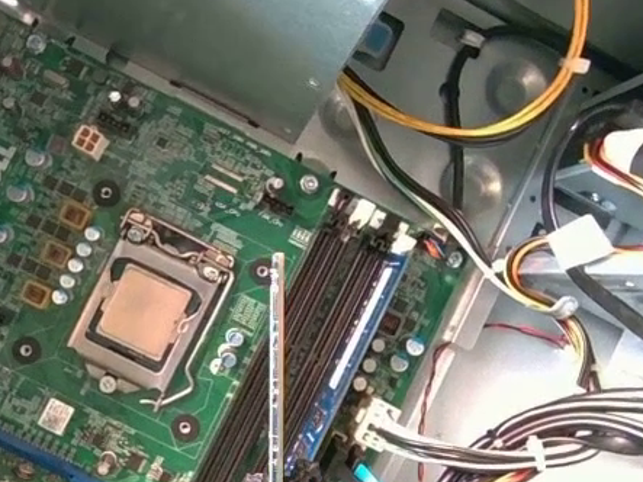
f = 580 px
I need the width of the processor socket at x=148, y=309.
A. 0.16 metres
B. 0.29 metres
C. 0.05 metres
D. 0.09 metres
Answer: C. 0.05 metres
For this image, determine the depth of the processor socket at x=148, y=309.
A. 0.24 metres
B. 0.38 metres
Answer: A. 0.24 metres
